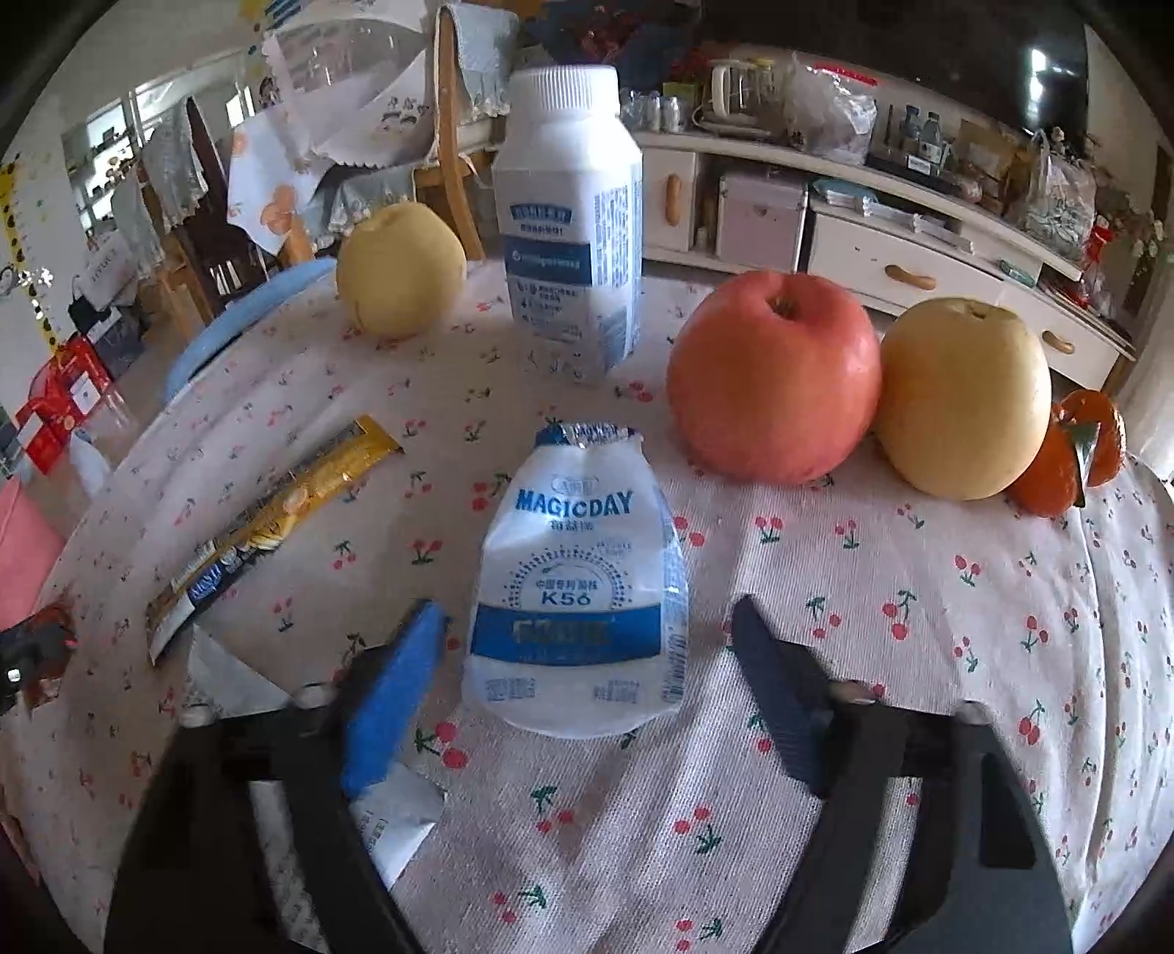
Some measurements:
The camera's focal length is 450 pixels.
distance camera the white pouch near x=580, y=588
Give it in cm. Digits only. 11.3
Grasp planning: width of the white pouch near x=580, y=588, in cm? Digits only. 5.6
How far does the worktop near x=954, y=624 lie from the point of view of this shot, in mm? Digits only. 112
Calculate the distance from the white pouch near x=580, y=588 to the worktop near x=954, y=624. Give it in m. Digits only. 0.129
